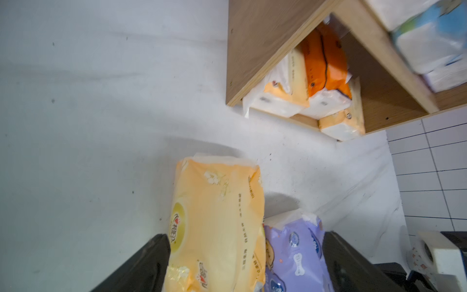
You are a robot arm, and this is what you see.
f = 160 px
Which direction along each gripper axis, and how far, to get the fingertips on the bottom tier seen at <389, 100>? right by 30.1 centimeters, up by 1.7 centimeters, forward by 26.9 centimeters
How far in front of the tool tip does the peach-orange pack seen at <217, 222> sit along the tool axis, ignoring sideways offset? approx. 4.2 centimeters
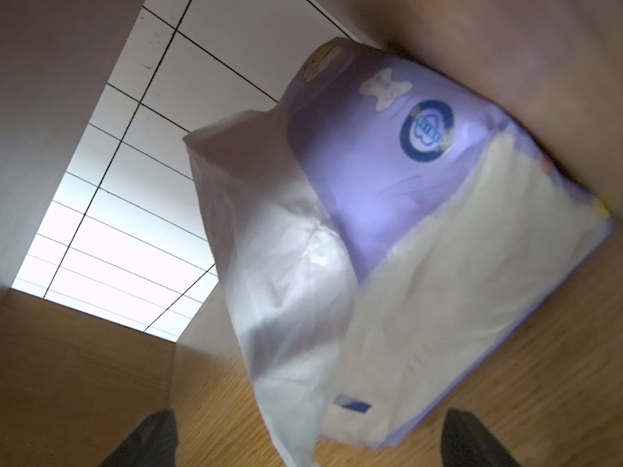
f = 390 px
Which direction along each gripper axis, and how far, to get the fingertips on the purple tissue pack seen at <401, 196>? right by 2.5 centimeters, up by 3.9 centimeters, forward by 4.3 centimeters
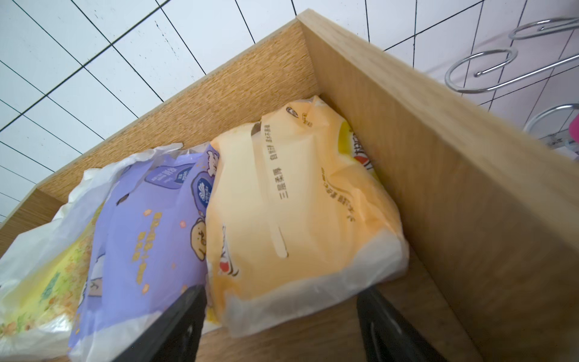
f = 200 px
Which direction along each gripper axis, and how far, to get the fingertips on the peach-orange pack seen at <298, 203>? right by 0.7 centimeters, up by 3.2 centimeters, forward by 2.5 centimeters
